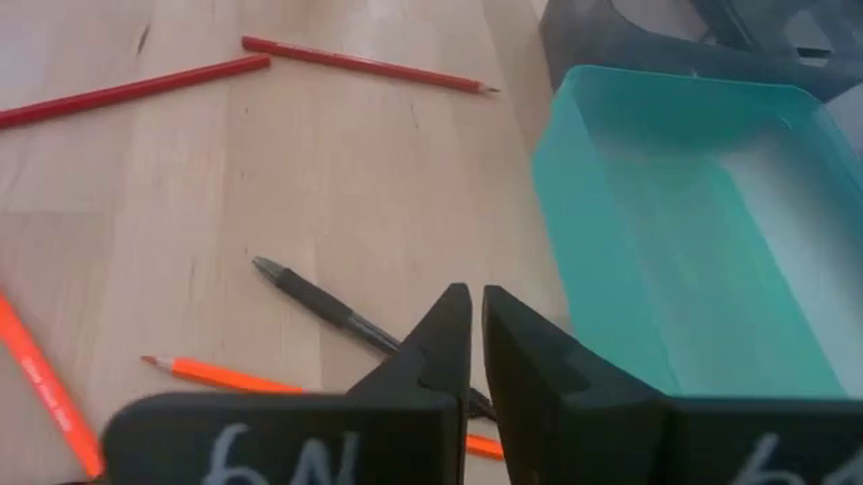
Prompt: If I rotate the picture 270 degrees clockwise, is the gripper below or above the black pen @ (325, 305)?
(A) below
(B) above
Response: (B) above

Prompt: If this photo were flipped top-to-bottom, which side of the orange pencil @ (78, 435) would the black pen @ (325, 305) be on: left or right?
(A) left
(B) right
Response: (B) right

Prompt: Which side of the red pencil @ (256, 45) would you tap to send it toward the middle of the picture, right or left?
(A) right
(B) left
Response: (B) left

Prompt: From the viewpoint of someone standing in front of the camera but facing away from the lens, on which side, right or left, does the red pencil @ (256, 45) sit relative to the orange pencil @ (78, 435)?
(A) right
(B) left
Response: (A) right

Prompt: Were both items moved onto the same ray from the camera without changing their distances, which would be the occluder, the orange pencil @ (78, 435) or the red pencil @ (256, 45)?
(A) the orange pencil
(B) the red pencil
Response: (A) the orange pencil

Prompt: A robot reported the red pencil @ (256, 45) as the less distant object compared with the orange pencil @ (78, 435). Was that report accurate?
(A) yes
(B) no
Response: (B) no

